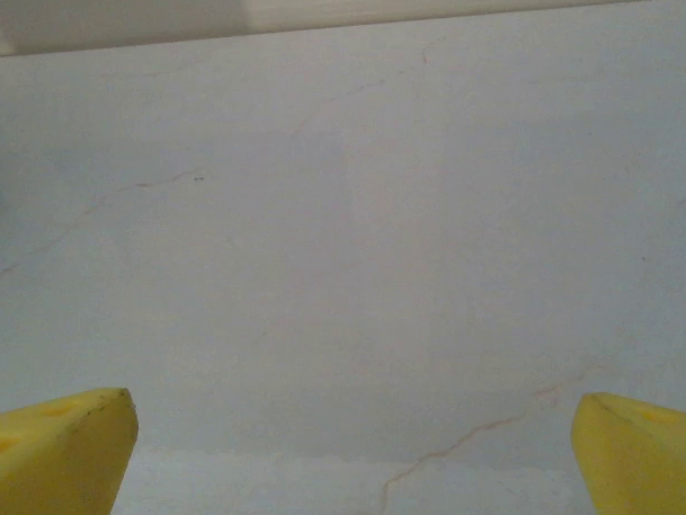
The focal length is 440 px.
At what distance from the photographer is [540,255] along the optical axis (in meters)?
0.23

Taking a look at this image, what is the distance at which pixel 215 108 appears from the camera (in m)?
0.37

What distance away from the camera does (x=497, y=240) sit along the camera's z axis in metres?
0.24

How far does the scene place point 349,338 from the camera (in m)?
0.22

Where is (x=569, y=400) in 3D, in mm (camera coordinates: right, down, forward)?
(96, 60, 185)

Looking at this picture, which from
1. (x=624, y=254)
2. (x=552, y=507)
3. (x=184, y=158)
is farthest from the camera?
(x=184, y=158)

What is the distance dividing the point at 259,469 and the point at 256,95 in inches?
11.74

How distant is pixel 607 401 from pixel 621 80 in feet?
1.09

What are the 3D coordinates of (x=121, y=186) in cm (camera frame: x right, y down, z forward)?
(-15.9, -5.1, 31.6)

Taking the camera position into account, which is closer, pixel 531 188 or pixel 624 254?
pixel 624 254

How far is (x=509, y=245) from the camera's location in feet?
0.79

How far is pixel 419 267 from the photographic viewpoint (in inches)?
9.41

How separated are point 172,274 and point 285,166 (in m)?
0.11

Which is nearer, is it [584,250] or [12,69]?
[584,250]

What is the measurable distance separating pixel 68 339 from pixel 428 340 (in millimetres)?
189

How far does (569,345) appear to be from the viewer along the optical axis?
0.658 feet

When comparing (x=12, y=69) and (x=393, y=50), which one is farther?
(x=12, y=69)

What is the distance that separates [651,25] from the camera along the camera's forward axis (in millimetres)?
373

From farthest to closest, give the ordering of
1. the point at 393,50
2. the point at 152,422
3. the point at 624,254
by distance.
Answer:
the point at 393,50 → the point at 624,254 → the point at 152,422

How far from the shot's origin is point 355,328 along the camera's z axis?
0.720 feet

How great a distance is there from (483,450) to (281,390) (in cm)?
9.1

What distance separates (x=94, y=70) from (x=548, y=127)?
1.406 feet

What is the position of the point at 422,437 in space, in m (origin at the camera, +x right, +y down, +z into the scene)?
(0.033, 0.075, 0.183)
